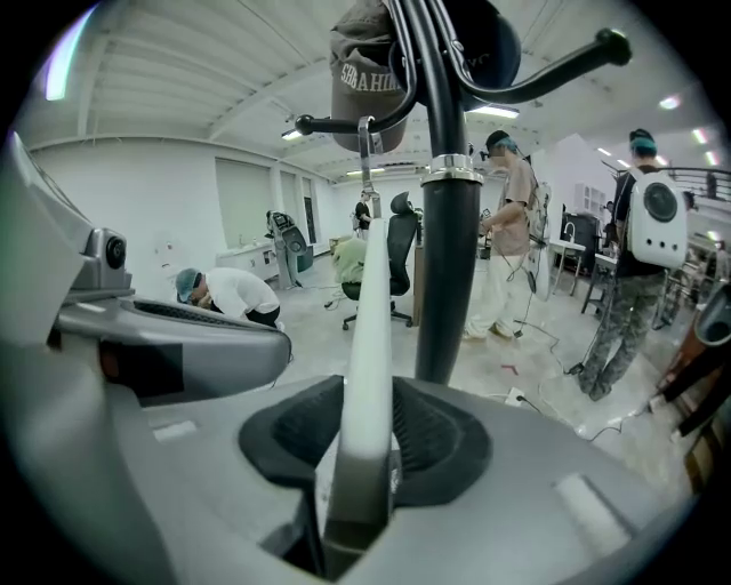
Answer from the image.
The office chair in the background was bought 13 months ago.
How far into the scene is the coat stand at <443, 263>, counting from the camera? 14.0 cm
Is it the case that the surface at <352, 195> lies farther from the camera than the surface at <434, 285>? yes
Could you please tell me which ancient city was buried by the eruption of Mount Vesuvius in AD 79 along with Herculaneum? Pompeii was buried along with Herculaneum by the eruption of Mount Vesuvius in AD 79.
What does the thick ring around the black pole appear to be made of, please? Shiny metal
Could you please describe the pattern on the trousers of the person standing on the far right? The trousers have a camouflage pattern.
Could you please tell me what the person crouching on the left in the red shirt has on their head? The person crouching on the left is wearing a white shirt, not a red one, and has a teal head covering.
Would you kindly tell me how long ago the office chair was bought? 13 months ago
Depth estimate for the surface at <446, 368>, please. 18.3 cm
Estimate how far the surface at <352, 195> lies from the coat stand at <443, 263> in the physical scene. 589.3 cm
